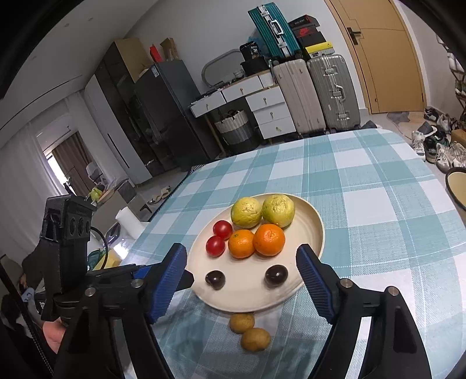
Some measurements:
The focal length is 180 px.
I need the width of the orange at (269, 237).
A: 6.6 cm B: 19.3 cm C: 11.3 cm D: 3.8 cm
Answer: D
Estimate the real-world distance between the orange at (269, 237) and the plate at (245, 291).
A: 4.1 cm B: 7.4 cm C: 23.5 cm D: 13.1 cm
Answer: B
